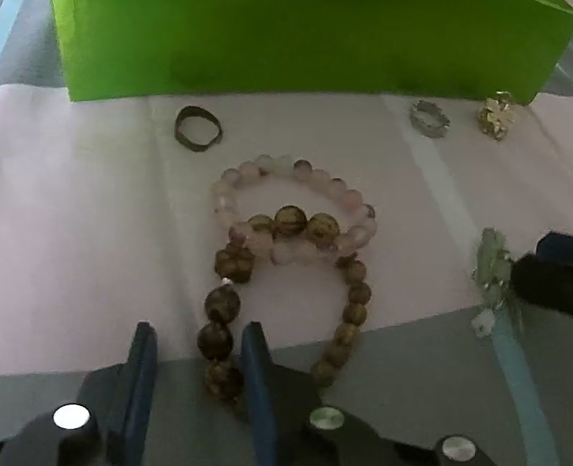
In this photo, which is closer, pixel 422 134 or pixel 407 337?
pixel 407 337

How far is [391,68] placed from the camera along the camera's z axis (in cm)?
20.2

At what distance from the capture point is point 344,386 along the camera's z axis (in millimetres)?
134

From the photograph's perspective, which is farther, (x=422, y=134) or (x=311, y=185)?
(x=422, y=134)

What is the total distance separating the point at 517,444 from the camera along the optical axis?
0.439ft

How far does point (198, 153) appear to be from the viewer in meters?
0.17

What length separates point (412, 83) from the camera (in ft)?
0.70

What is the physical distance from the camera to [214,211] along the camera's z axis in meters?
0.16

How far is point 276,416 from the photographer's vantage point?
3.25 inches

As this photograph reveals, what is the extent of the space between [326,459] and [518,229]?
0.527ft

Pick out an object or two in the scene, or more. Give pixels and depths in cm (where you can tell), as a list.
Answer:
- green box (304, 34): 17.3 cm
- brown bead bracelet (268, 299)

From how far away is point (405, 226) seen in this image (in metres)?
0.17

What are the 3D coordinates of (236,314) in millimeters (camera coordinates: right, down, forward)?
(-15, 25, 136)

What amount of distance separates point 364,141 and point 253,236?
77 mm

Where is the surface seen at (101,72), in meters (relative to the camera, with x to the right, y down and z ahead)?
(-0.074, -0.067, 0.161)

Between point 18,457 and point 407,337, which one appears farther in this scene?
point 407,337

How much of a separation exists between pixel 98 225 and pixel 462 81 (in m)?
0.20

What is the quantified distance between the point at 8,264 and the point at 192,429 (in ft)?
0.27
